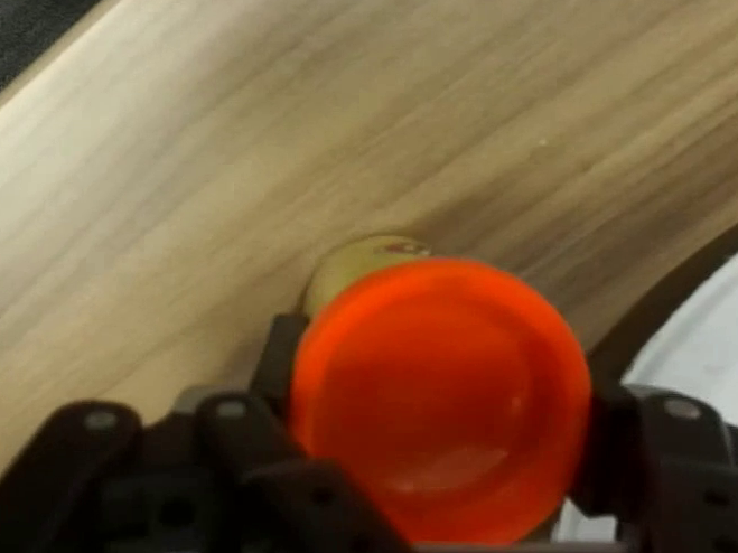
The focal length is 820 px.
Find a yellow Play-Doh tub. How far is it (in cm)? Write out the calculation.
Location: (430, 367)
Edge pixels: (296, 348), (582, 452)
Apparent size = √((582 - 296)² + (452 - 348)²) = 304 px
Physical size ≈ 4.9 cm
Distance = focal length · physical size / apparent size = 820 · 4.9 / 304 = 13.2 cm
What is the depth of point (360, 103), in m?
0.177
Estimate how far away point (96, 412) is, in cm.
11.8
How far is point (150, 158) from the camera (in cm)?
18.2
